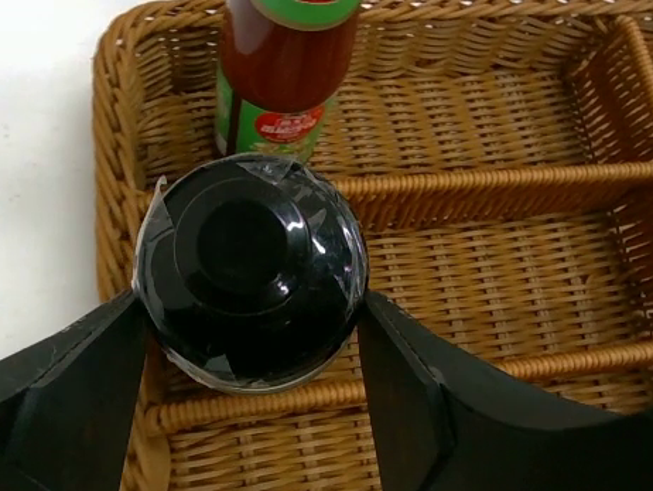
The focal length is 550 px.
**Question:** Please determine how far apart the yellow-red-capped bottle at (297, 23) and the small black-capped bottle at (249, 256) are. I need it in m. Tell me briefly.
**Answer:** My estimate is 0.093 m.

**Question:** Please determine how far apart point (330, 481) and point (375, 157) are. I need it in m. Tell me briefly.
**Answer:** My estimate is 0.232 m.

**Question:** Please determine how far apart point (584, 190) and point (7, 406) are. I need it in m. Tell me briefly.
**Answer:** My estimate is 0.278 m.

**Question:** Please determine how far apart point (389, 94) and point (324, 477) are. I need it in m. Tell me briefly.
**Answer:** My estimate is 0.210 m.

